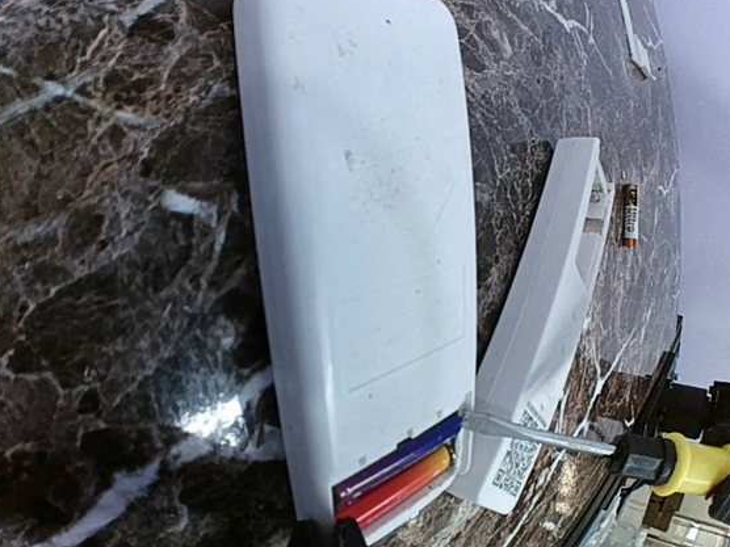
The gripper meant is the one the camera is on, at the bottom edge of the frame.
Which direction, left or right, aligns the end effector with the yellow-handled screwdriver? Right.
